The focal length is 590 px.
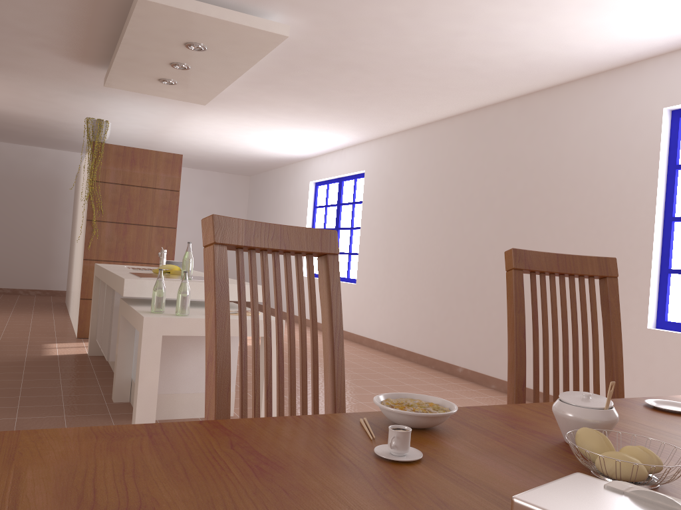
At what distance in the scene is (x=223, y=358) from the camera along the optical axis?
3.46 ft

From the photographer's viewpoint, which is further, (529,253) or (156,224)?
(156,224)

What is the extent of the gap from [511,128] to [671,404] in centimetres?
414

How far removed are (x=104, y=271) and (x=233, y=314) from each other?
162cm

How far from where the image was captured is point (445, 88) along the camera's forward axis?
4.94 m

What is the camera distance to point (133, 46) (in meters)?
4.07

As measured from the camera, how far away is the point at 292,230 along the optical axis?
1.23m

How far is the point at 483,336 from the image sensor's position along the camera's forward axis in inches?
205

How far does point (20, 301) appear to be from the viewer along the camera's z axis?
8.82 m

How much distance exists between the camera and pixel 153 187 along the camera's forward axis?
246 inches

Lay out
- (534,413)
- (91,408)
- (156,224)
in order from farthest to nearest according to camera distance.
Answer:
1. (156,224)
2. (91,408)
3. (534,413)

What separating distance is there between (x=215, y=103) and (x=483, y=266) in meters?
3.13

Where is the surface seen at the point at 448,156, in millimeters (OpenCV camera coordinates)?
(1071, -979, 5846)

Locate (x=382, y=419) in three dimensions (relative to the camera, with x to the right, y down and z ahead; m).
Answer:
(0.07, 0.27, 0.97)

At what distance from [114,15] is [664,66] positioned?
362cm

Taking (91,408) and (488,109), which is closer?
(91,408)

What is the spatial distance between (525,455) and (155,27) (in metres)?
3.62

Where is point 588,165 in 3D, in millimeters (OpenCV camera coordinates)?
(1817, -654, 4314)

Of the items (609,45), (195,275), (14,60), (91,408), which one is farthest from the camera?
(14,60)

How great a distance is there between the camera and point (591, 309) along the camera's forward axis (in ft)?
5.22

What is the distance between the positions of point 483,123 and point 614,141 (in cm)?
146

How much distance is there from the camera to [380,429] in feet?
2.98

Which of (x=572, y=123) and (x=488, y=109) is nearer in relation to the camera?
(x=572, y=123)
